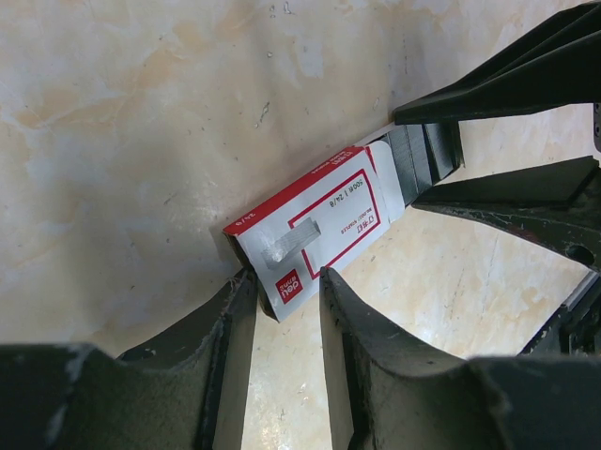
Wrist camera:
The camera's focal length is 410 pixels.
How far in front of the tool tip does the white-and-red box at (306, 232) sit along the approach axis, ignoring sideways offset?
1.5 centimeters
